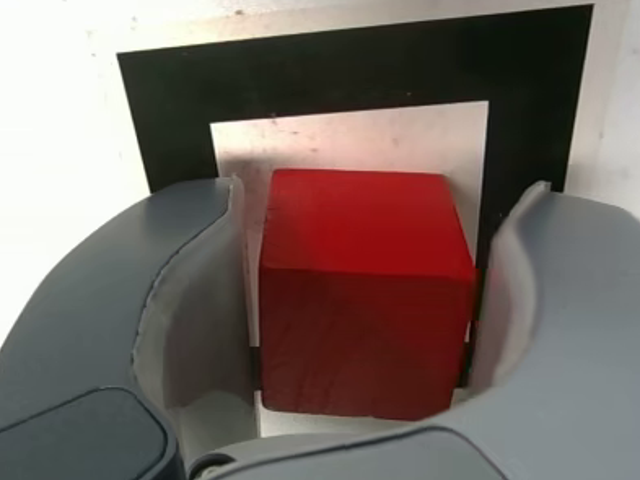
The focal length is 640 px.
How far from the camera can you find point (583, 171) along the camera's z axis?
15.2cm

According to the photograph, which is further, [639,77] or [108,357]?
[639,77]

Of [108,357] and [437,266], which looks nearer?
[108,357]

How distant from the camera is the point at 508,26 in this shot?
0.133 m

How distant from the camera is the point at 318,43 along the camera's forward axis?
13.5cm

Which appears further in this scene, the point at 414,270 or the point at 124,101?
the point at 124,101

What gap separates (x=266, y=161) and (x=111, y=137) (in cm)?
3.7

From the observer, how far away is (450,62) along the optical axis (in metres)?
0.137

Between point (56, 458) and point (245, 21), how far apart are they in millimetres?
97

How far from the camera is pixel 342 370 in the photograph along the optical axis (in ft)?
0.426

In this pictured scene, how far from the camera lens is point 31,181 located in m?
0.153

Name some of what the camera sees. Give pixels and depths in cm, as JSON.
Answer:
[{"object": "red cube", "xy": [365, 309], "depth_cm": 12.3}]

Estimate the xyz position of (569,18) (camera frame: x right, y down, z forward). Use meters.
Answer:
(0.049, -0.044, 0.133)

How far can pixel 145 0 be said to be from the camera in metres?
0.129

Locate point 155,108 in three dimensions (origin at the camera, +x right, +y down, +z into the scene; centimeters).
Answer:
(-3.8, -3.0, 14.2)

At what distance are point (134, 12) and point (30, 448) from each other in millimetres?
96

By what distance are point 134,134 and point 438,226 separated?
72mm

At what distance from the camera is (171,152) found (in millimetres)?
149
